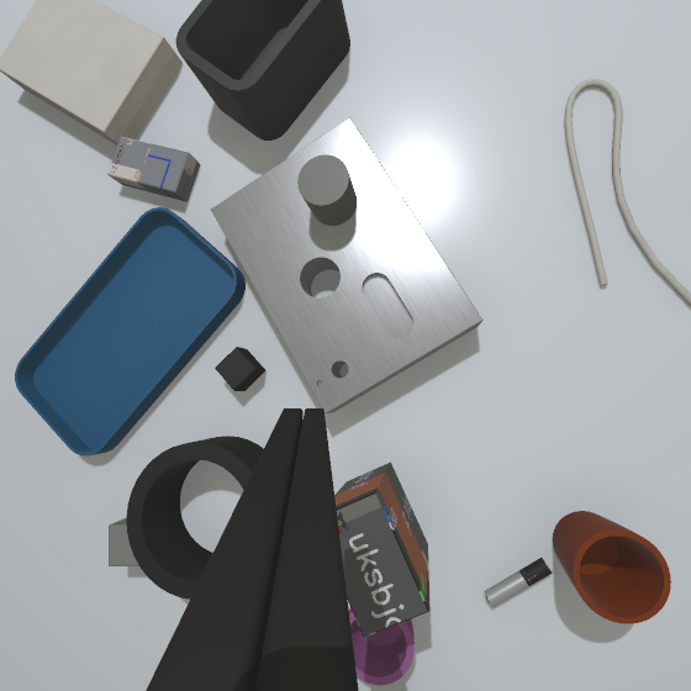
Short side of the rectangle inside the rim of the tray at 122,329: 0.10 meters
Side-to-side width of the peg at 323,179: 0.03 meters
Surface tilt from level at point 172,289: 0°
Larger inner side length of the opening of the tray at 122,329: 0.18 meters
